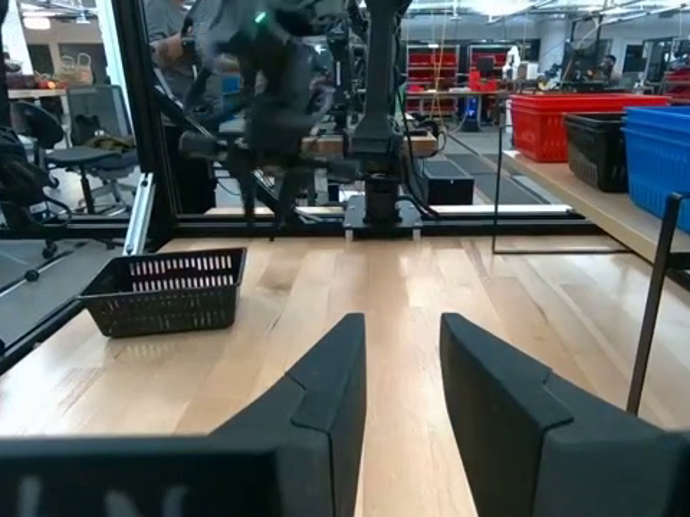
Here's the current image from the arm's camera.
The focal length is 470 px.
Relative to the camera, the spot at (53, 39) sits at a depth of 370.9 cm.
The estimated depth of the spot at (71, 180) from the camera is 358.8 cm.
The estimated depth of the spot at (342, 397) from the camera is 6.6 cm.
